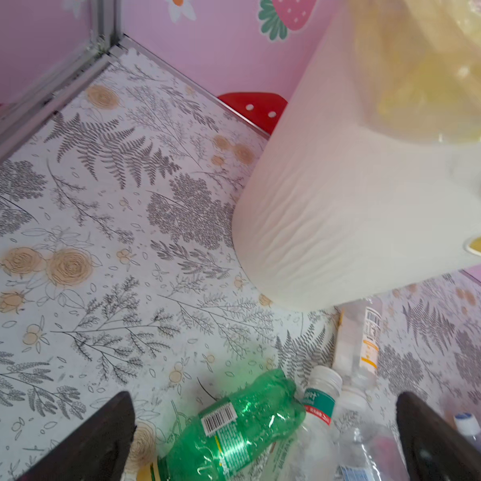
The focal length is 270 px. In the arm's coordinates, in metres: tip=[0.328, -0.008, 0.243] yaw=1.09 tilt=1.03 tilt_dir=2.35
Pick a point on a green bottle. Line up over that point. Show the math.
Green bottle: at (252, 418)
Spot straight below the gripper: (162, 408)
Error right in the picture ≈ 0.076 m
Error up in the picture ≈ -0.010 m
Picture right, in the arm's axes = (cos(yaw), sin(yaw)) = (cos(1.09), sin(1.09)) = (0.462, 0.887)
Picture up, in the arm's axes = (-sin(yaw), cos(yaw)) = (-0.887, 0.462)
Move = error right * picture right + error up * picture up = 0.076 * (0.462, 0.887) + (-0.010) * (-0.887, 0.462) = (0.044, 0.063) m
New position = tip + move = (0.328, -0.008) + (0.044, 0.063) = (0.372, 0.055) m
Distance to move = sqrt(0.044^2 + 0.063^2) = 0.077 m
Lined up before the move (within 0.02 m)? 0.077 >= 0.02, so no
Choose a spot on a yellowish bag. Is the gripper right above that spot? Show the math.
Yellowish bag: at (453, 82)
Spot straight below the gripper: (162, 408)
Error right in the picture ≈ 0.066 m
Error up in the picture ≈ 0.125 m
Picture right, in the arm's axes = (cos(yaw), sin(yaw)) = (cos(1.09), sin(1.09)) = (0.462, 0.887)
Picture up, in the arm's axes = (-sin(yaw), cos(yaw)) = (-0.887, 0.462)
Move = error right * picture right + error up * picture up = 0.066 * (0.462, 0.887) + 0.125 * (-0.887, 0.462) = (-0.080, 0.116) m
New position = tip + move = (0.328, -0.008) + (-0.080, 0.116) = (0.248, 0.108) m
Distance to move = sqrt((-0.080)^2 + 0.116^2) = 0.141 m
Lined up (within 0.02 m)? 0.141 >= 0.02, so no
